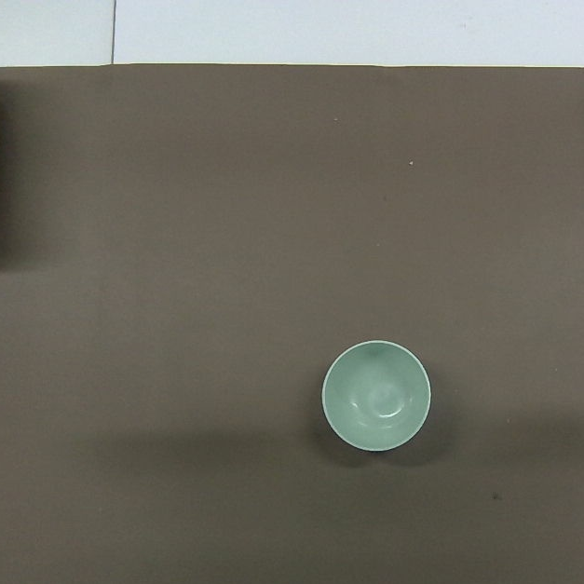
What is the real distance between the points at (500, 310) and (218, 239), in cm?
39.8
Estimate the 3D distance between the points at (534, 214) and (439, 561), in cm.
48.1
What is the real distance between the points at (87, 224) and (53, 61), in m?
0.249
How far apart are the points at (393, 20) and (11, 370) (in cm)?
71.7
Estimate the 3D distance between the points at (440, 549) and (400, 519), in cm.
6.4
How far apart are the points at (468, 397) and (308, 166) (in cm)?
38.6
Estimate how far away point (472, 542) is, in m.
0.829
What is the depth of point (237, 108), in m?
0.892
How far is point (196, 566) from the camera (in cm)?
82.2
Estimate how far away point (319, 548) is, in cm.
82.9
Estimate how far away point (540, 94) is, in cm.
89.4
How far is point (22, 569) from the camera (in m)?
0.816
